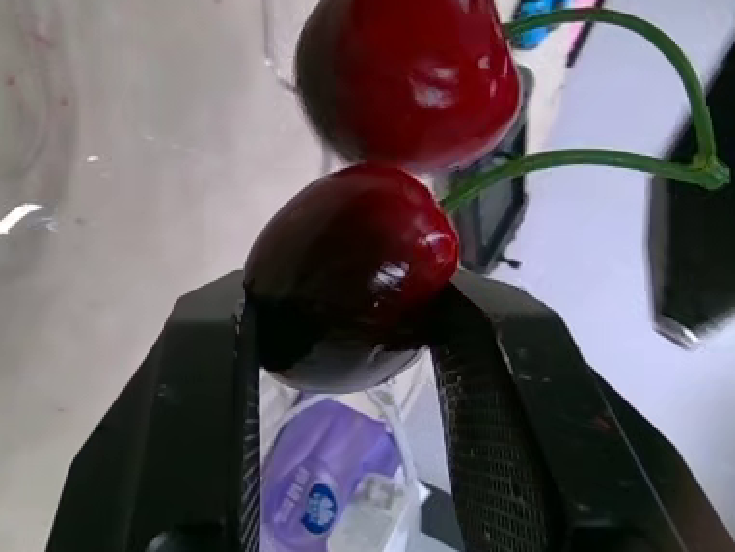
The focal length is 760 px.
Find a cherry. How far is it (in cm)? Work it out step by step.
Position in the image: (404, 64)
Opposite edges: (302, 97), (503, 35)
Size in the image = sqrt((503 - 302)^2 + (97 - 35)^2) = 210 px
True size ≈ 2.7 cm
Depth = focal length * true size / size in the image = 760 * 2.7 / 210 = 9.8 cm
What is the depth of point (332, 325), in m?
0.091
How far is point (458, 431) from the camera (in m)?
0.085
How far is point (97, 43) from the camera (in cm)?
20.9
